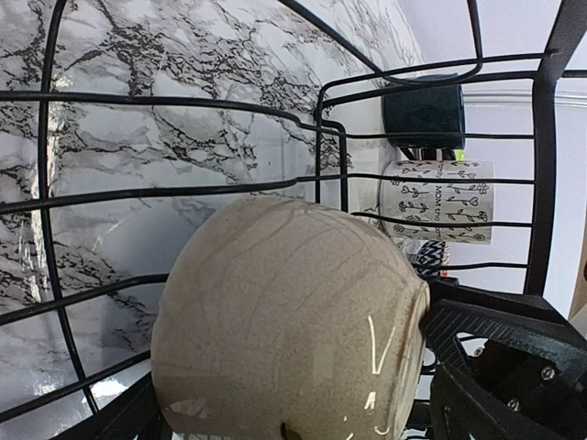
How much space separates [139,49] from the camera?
0.094m

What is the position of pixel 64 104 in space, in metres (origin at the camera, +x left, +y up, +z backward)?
(0.076, 0.039, -0.075)

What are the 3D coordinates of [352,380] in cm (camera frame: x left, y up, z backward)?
(-1.4, -3.9, -7.1)

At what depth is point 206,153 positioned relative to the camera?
5.07 inches

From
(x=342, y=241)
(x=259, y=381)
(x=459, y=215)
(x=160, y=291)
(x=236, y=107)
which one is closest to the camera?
(x=259, y=381)

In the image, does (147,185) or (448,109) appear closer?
(147,185)

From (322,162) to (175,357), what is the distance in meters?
0.168

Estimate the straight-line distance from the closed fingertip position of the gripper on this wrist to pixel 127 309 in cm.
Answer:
6.9

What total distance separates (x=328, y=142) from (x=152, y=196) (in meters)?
0.143

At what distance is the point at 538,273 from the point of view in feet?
0.502

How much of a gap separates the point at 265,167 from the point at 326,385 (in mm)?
119

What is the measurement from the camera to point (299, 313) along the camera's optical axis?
75 mm

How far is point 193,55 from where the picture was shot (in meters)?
0.115

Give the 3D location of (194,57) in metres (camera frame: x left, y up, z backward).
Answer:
(0.045, 0.073, -0.116)

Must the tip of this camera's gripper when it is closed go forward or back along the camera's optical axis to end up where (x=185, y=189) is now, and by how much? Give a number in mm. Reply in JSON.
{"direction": "forward", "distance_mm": 28}

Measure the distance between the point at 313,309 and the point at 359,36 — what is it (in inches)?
11.16

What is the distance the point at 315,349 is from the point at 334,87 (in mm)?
204

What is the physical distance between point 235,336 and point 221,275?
0.017 metres

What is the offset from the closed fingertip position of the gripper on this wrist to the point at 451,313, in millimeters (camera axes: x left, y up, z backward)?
(-58, 19, -15)

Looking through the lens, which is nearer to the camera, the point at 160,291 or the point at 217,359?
the point at 217,359

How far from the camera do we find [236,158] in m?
0.144

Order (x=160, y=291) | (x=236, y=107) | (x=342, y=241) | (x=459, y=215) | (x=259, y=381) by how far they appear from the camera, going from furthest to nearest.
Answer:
(x=459, y=215), (x=236, y=107), (x=160, y=291), (x=342, y=241), (x=259, y=381)

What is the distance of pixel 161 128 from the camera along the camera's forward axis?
10.8 centimetres

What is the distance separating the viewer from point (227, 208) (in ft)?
0.326

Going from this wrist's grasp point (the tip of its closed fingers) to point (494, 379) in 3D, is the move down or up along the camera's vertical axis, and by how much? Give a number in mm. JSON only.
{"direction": "down", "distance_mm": 25}

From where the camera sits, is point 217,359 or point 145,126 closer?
point 217,359

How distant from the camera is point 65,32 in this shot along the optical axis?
2.69 inches
